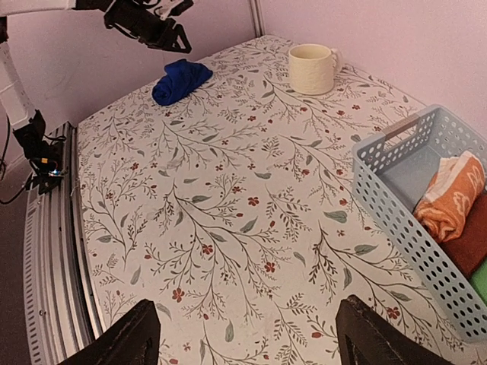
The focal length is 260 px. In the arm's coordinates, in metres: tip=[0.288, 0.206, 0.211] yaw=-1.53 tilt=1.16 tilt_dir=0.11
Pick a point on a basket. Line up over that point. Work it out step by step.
Basket: at (394, 165)
Spot straight below the gripper: (276, 346)
Offset right in the picture ≈ 0.208 m
Offset up in the picture ≈ 0.229 m
Picture right, in the arm's axes = (cos(yaw), sin(yaw)) = (cos(-1.53), sin(-1.53)) = (0.041, -0.999)
Picture up, in the arm's axes = (-sin(yaw), cos(yaw)) = (0.999, 0.041)
Move = offset right × picture right + offset up × picture up = 0.208 × (0.041, -0.999) + 0.229 × (0.999, 0.041) = (0.237, -0.198) m
Target = tip + move = (0.288, 0.206) + (0.237, -0.198) = (0.525, 0.008) m
Distance to move = √(0.237² + (-0.198)²) = 0.309 m
Lined up to begin with (within 0.02 m)? 0.309 ≥ 0.02, so no
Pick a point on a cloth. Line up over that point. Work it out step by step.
Cloth: at (457, 184)
Spot straight below the gripper: (276, 346)
Offset right in the picture ≈ 0.243 m
Offset up in the picture ≈ 0.130 m
Picture right, in the arm's axes = (cos(yaw), sin(yaw)) = (cos(-1.53), sin(-1.53)) = (0.041, -0.999)
Picture up, in the arm's axes = (-sin(yaw), cos(yaw)) = (0.999, 0.041)
Move = offset right × picture right + offset up × picture up = 0.243 × (0.041, -0.999) + 0.130 × (0.999, 0.041) = (0.140, -0.237) m
Target = tip + move = (0.288, 0.206) + (0.140, -0.237) = (0.428, -0.031) m
Distance to move = √(0.140² + (-0.237)²) = 0.275 m
Lined up to begin with (within 0.02 m)? 0.275 ≥ 0.02, so no
